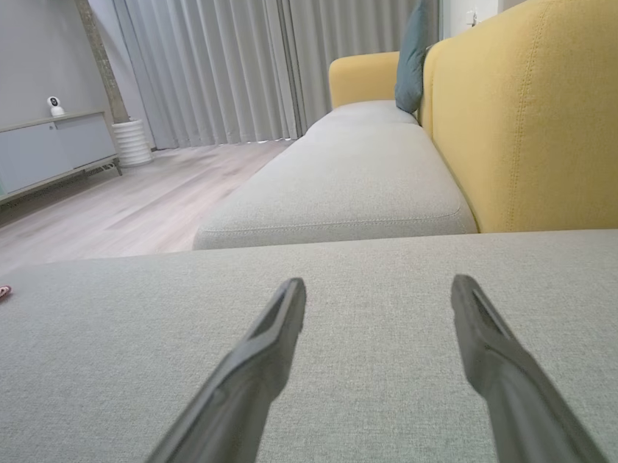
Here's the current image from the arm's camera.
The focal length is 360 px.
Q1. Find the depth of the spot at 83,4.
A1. 127.0 inches

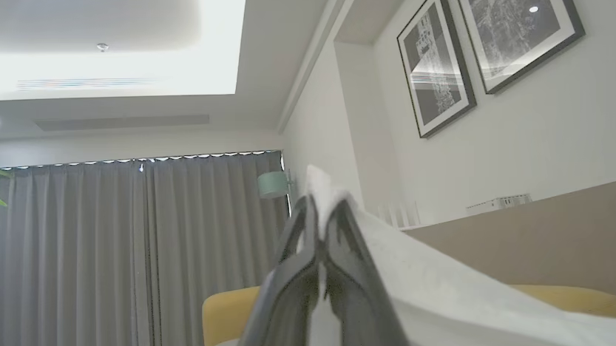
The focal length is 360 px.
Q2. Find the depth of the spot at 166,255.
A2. 142.2 inches

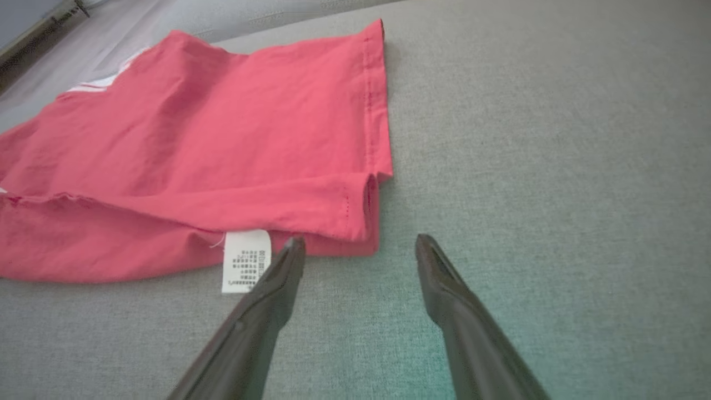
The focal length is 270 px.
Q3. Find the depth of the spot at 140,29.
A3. 64.9 inches

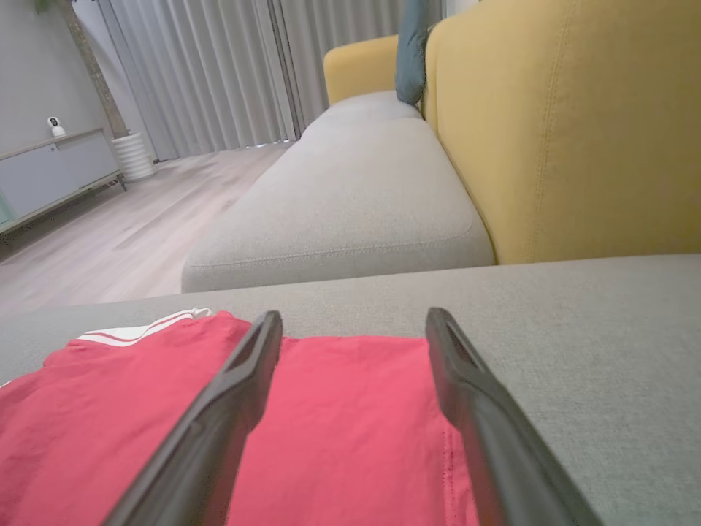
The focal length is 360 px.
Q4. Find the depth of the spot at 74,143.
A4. 99.2 inches

